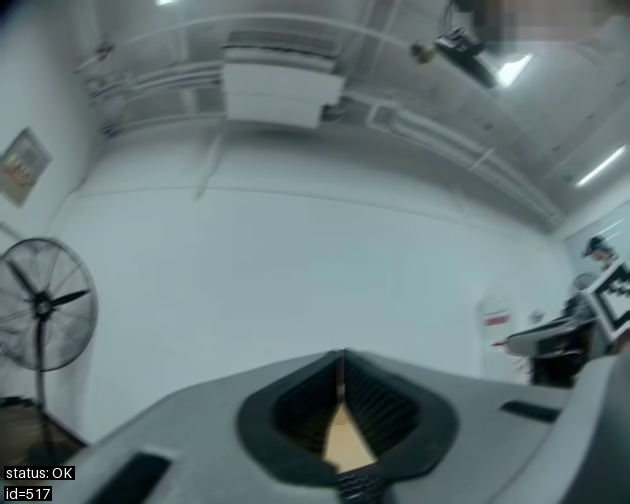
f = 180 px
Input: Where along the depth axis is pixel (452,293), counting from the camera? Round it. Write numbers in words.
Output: forty-eight inches
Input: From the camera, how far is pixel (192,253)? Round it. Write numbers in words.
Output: forty-one inches
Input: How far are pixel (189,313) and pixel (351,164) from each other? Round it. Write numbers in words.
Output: seventy inches
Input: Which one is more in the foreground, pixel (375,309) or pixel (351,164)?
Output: pixel (375,309)
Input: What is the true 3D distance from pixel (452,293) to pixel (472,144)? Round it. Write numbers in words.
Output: sixty-one inches
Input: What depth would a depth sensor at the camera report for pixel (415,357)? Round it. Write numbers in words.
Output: thirty-eight inches
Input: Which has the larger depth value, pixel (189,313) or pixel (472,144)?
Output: pixel (472,144)
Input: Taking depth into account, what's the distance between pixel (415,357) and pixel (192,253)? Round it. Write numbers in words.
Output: sixty-two inches
